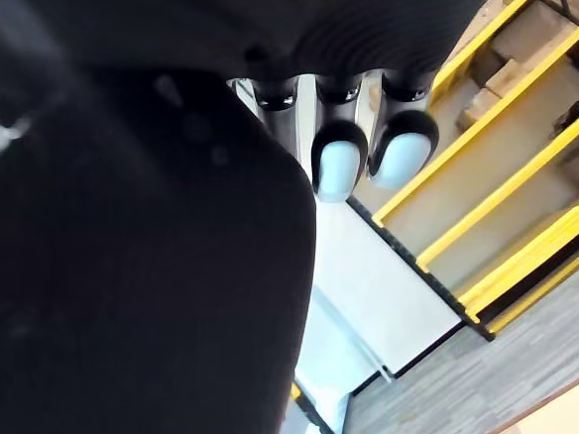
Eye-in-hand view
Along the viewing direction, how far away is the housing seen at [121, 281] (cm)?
4.7

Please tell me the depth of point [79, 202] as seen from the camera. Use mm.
45

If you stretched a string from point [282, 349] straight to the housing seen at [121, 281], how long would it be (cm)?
3.4

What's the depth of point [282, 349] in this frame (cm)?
6.1

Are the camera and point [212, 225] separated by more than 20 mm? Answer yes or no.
yes

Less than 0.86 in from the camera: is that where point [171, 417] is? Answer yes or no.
no

